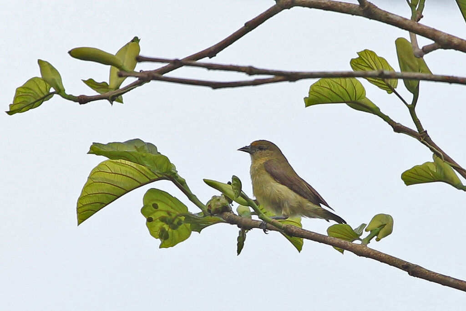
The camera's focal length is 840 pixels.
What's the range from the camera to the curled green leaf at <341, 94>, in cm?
59.0 cm

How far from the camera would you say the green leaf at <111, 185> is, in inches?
23.2 in

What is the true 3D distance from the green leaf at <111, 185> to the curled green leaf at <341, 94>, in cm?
17.4 cm

